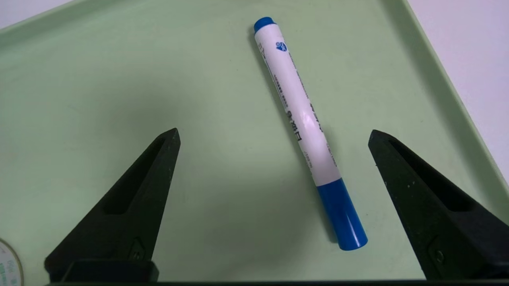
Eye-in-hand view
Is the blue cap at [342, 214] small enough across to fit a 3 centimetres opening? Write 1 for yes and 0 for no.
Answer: 1
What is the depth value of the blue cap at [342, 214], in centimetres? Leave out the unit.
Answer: 14.2
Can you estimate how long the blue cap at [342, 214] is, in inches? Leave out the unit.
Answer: 1.5
